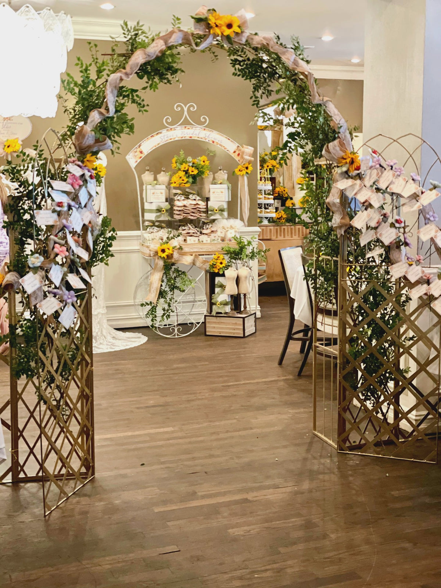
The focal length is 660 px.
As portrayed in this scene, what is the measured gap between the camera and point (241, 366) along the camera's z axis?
521cm

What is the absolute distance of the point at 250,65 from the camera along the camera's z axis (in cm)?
331

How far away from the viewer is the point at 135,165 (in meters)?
6.54

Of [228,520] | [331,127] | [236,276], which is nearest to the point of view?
[228,520]

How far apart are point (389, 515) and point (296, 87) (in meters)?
2.05

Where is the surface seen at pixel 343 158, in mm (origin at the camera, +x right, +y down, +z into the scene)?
(595, -654, 3184)

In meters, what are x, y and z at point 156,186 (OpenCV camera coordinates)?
(-0.62, -1.04, 6.37)

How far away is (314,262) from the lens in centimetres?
359

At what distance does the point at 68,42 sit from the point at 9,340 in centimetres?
215

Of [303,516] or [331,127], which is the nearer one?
[303,516]

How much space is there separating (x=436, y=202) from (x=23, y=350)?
2382 millimetres

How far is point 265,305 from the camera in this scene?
807 cm

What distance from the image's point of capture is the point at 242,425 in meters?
3.90

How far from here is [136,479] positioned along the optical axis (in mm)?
3164

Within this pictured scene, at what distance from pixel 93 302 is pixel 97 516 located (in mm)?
3288

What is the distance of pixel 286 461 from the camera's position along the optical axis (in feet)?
11.0

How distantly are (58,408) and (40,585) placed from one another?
0.83 m

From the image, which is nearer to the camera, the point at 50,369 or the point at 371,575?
the point at 371,575

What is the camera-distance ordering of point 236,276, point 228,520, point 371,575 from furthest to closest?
point 236,276 → point 228,520 → point 371,575

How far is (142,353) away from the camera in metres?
5.70

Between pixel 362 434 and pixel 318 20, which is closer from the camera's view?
pixel 362 434

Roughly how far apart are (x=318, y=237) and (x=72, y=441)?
66.2 inches

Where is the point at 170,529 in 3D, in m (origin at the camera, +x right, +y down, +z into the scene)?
(-0.20, 0.96, 2.67)
